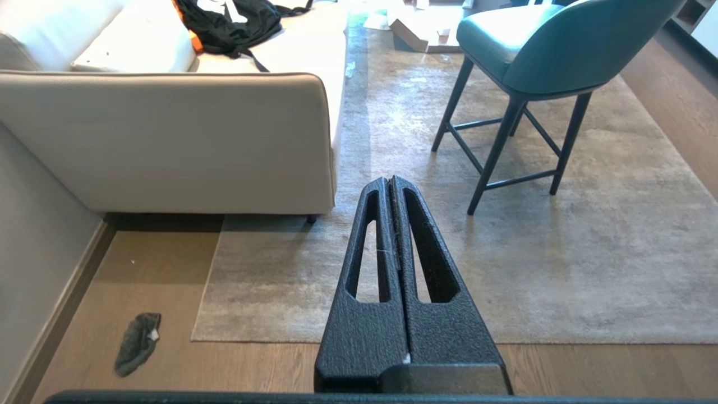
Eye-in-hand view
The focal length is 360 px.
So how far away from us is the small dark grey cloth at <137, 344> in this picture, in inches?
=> Roughly 43.1 in from the viewpoint.
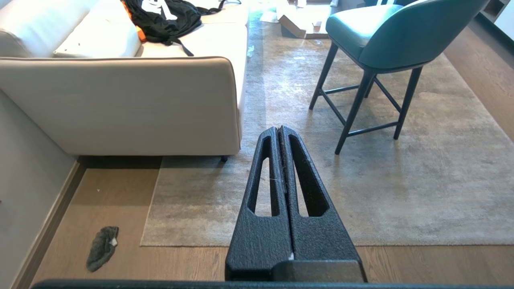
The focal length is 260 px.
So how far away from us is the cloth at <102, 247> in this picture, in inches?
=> Roughly 43.8 in from the viewpoint.
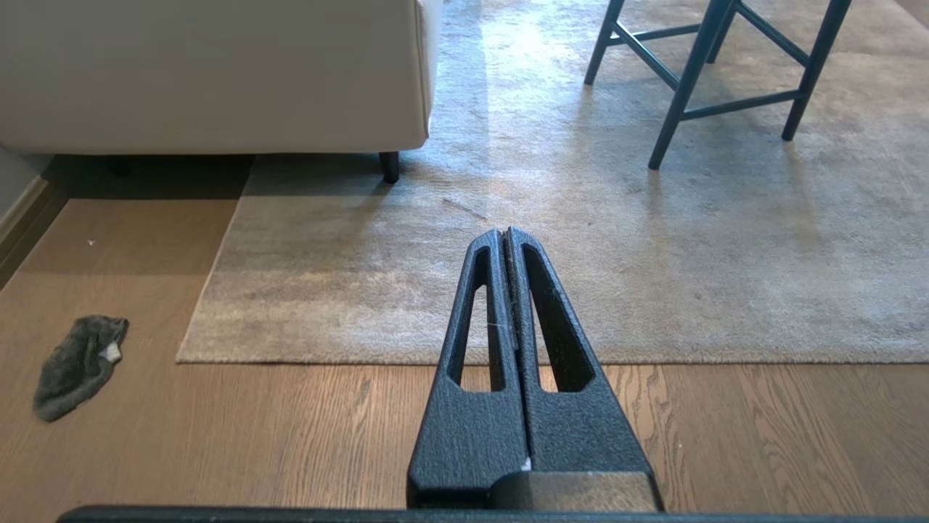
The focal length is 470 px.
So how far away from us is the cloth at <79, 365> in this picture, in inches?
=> Roughly 31.0 in from the viewpoint.
